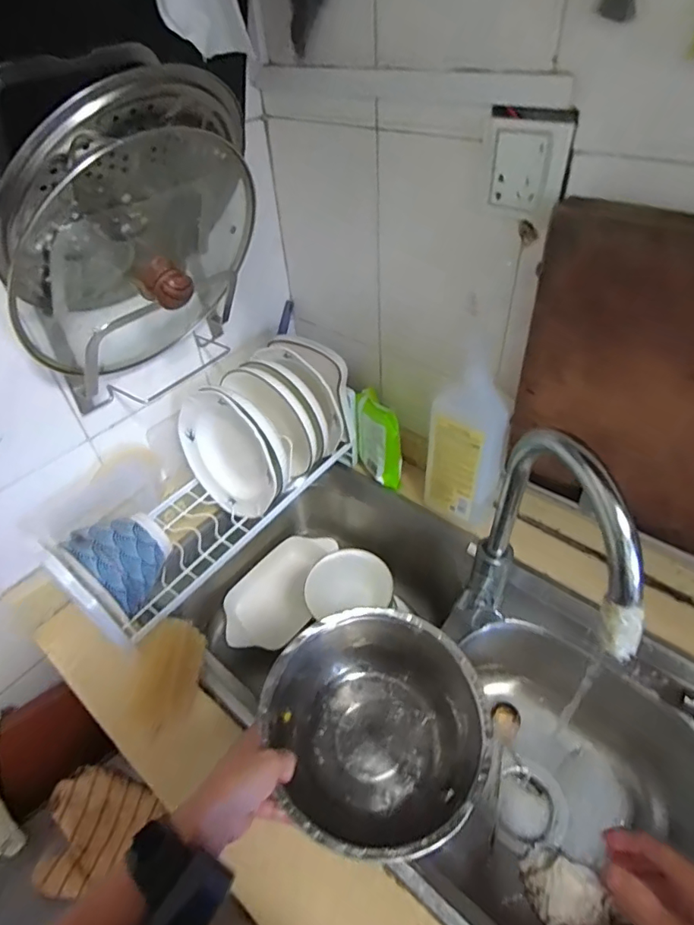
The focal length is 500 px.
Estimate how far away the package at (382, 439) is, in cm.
79.3
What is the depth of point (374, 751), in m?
0.449
